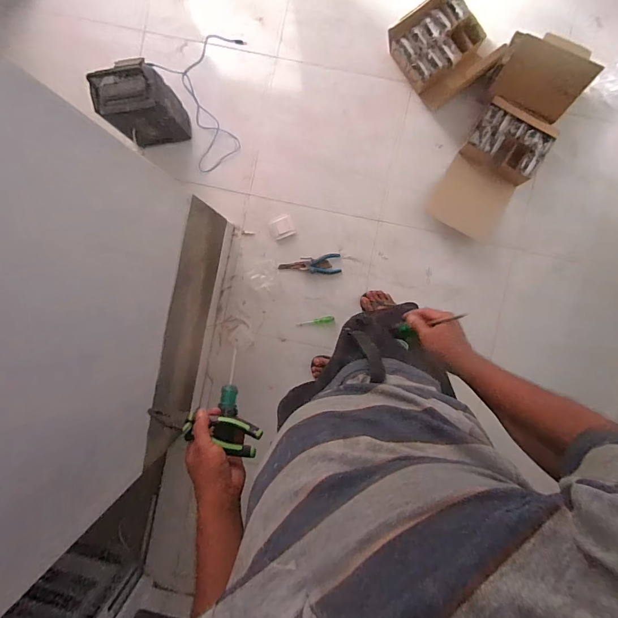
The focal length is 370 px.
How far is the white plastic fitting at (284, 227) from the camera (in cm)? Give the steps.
Edges: (270, 232), (293, 223)
Actual span across the line of sight: about 9.1 cm
Apparent span = sqrt((293 - 270)^2 + (232 - 223)^2) = 25 px
Depth = focal length * actual span / apparent span = 370 * 9.1 / 25 = 134.7 cm
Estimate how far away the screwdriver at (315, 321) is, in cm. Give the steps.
Edges: (296, 325), (334, 319)
Actual span across the line of sight: about 14.2 cm
Apparent span = sqrt((334 - 296)^2 + (325 - 319)^2) = 38 px
Depth = focal length * actual span / apparent span = 370 * 14.2 / 38 = 138.3 cm
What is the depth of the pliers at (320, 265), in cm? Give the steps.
Edges: (305, 264), (341, 257)
Actual span across the line of sight: about 13.2 cm
Apparent span = sqrt((341 - 305)^2 + (264 - 257)^2) = 37 px
Depth = focal length * actual span / apparent span = 370 * 13.2 / 37 = 132.0 cm
